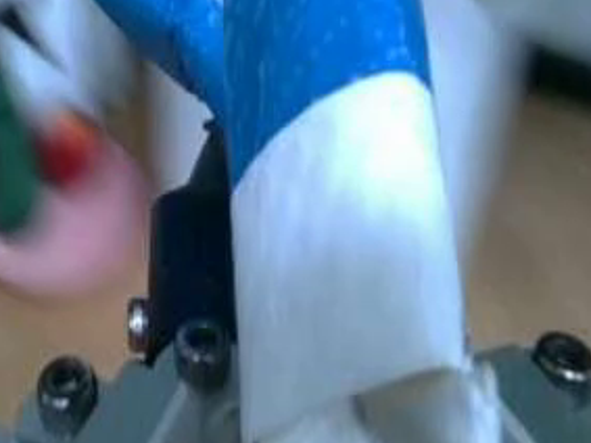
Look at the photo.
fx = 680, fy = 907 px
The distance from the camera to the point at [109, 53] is 90 centimetres.
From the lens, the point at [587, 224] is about 86 centimetres away.
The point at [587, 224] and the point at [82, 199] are 60 centimetres apart.
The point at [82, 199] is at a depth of 80 centimetres.
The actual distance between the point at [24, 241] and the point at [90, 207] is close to 9 centimetres.
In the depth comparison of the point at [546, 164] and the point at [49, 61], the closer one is the point at [49, 61].
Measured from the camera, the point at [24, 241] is 75 centimetres away.
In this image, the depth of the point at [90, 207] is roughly 79 centimetres.
